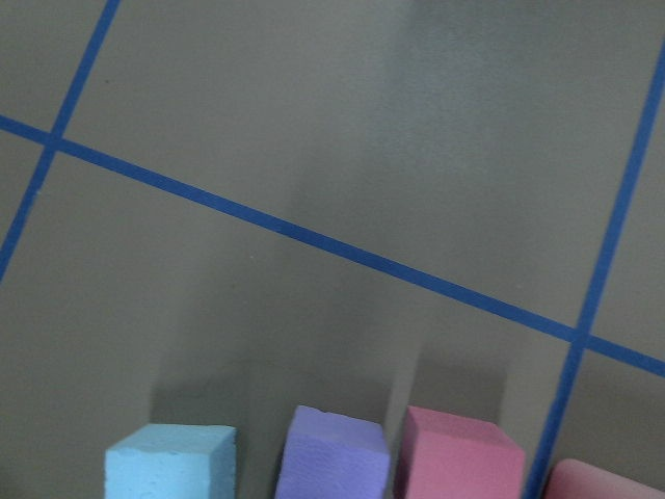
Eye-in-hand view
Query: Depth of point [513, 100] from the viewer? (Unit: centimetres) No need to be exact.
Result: 32 centimetres
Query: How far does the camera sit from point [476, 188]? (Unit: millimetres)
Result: 318 millimetres
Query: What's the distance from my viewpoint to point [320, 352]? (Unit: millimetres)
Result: 315 millimetres
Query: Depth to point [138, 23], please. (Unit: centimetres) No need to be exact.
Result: 34 centimetres
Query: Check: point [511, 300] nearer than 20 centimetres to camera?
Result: no
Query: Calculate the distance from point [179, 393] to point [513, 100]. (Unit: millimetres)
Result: 297 millimetres
